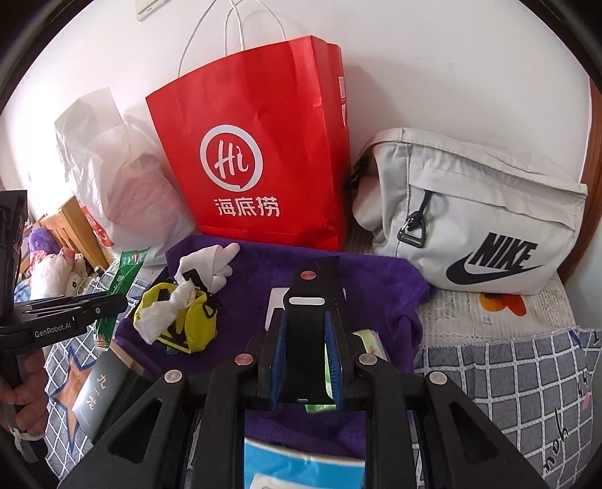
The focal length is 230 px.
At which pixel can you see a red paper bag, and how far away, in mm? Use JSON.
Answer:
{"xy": [260, 150], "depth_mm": 221}

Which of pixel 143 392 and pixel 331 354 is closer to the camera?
pixel 331 354

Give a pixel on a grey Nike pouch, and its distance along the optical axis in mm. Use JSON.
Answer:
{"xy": [474, 210], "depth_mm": 186}

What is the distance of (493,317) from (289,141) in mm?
313

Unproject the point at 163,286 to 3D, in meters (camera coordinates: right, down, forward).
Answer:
(-0.172, 0.037, 0.243)

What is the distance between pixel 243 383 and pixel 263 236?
251mm

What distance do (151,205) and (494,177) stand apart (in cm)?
45.2

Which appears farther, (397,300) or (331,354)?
(397,300)

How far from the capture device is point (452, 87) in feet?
0.666

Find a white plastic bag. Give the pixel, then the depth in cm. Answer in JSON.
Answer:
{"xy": [120, 169], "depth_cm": 24.4}

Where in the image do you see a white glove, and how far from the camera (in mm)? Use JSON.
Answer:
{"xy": [211, 263], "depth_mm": 271}

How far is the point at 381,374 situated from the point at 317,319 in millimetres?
54

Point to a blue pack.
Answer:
[301,466]

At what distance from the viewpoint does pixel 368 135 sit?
11.36 inches

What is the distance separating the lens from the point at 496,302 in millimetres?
223

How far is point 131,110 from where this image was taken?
0.306m

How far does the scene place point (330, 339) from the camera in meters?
0.093

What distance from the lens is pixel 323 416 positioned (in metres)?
0.171

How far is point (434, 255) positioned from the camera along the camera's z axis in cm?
22.7

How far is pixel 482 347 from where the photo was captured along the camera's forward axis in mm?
186

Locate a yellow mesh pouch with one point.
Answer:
[184,324]

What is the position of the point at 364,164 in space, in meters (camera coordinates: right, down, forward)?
(0.075, -0.117, 0.275)
